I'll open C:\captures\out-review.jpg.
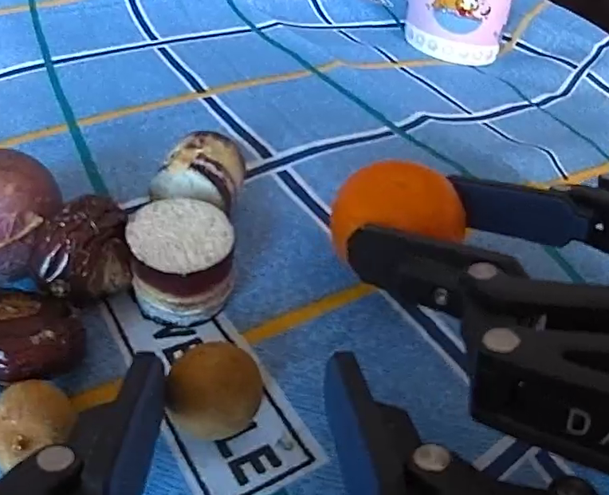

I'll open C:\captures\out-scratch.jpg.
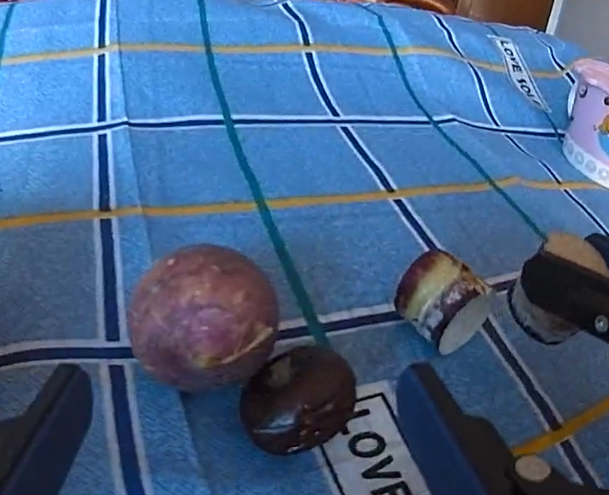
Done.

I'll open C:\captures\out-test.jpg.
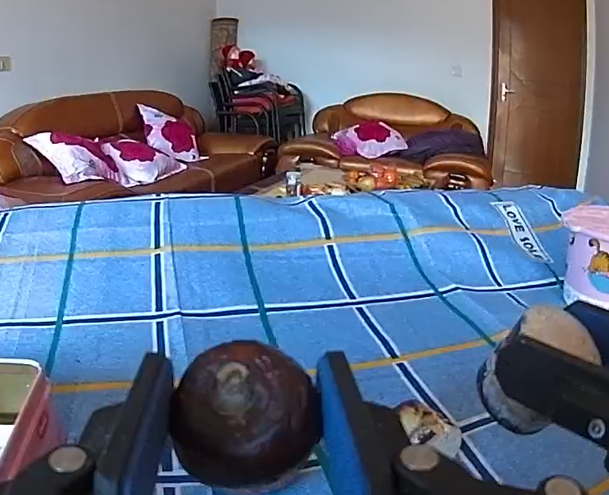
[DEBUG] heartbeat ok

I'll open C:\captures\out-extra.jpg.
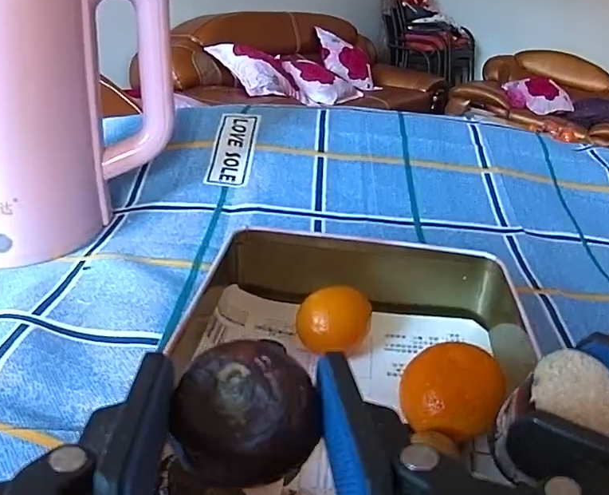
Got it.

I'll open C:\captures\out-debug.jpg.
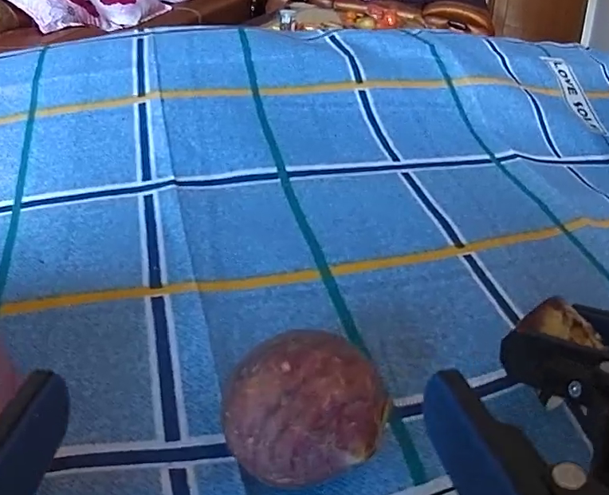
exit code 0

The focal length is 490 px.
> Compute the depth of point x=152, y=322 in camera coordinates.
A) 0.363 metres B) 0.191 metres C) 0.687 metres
B
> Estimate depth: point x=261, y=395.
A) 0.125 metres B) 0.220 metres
A
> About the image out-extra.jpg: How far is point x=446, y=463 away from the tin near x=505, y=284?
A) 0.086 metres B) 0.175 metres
B
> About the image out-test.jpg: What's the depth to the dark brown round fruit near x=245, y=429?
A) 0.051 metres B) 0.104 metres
B
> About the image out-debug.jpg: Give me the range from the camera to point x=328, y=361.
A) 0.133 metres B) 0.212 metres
A
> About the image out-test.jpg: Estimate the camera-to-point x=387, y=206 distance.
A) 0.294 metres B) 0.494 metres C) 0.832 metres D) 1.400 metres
B
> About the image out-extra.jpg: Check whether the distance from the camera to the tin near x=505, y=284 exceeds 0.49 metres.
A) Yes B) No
B
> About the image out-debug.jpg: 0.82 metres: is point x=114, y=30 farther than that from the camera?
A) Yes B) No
A
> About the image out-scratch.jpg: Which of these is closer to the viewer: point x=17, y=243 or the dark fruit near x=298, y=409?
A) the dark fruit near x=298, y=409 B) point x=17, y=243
A
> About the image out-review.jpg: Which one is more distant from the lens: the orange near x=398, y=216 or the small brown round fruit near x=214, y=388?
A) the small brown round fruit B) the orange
B
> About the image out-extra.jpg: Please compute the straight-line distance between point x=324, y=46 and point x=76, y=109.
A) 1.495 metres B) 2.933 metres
B
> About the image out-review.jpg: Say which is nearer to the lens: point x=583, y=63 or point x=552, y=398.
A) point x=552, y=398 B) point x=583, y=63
A
